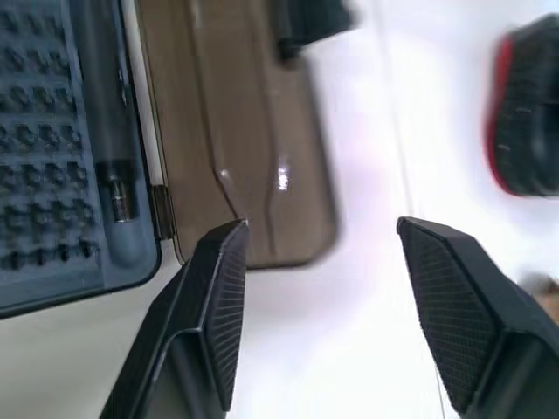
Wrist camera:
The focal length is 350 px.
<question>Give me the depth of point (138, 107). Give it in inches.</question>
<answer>7.1 inches</answer>
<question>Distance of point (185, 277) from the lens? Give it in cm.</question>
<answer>6.9 centimetres</answer>
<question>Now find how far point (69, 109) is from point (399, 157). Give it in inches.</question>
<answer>10.1 inches</answer>
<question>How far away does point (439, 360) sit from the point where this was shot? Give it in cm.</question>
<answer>7.5 centimetres</answer>
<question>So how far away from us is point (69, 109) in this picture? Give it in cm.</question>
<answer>16.1 centimetres</answer>
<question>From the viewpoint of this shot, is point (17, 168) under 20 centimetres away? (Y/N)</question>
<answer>Y</answer>
